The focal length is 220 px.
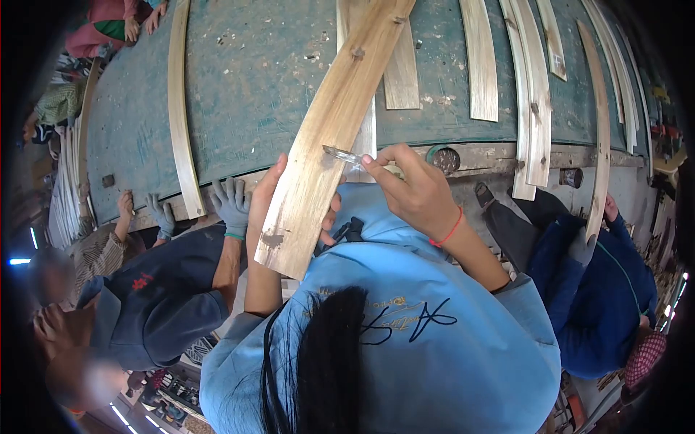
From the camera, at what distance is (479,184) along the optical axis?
1.25m

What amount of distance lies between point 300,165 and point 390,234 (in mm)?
167

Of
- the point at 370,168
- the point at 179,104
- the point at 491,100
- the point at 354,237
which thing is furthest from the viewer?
the point at 179,104

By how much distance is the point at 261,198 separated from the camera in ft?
0.83

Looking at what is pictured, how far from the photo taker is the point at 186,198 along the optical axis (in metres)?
0.49

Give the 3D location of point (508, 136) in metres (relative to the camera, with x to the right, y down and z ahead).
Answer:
(0.346, -0.182, 0.386)

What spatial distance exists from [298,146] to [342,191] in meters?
0.18

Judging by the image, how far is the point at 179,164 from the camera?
46.3cm

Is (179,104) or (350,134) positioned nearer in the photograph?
(350,134)

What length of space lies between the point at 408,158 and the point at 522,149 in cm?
36.7

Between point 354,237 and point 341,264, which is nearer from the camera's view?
point 341,264

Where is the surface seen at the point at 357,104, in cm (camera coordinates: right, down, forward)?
(0.6, -14.3, 25.6)

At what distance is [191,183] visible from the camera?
1.560 feet

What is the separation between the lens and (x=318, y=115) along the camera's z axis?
25.5 cm

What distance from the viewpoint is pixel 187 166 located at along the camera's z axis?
0.46 m

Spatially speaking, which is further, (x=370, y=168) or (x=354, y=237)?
(x=354, y=237)

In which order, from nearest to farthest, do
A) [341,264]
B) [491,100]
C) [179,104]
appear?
[341,264]
[491,100]
[179,104]

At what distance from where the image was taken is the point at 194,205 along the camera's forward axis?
0.49 m

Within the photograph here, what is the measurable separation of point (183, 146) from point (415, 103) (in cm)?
58.2

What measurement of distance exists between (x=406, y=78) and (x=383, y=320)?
0.44 metres

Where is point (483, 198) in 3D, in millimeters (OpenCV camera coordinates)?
(836, -121, 1258)

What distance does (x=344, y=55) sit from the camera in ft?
0.82

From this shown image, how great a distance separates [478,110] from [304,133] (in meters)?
0.38
